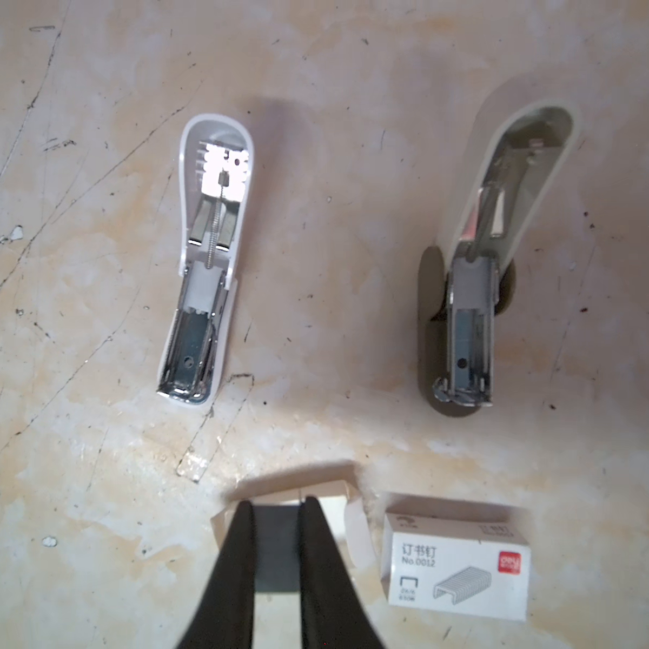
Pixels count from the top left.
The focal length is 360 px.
The span of the printed white box sleeve along its longest direction is 0.057 m.
The white stapler @ (206, 264) sits 0.152 m from the camera.
A string stretched from the small white cardboard tray @ (356, 525) to the grey stapler @ (477, 282) would measure 0.104 m.
The small white cardboard tray is at a depth of 0.152 m.
The printed white box sleeve has a depth from the camera of 0.146 m.
From the viewpoint of this photo, the grey stapler @ (477, 282) is 0.136 m away.
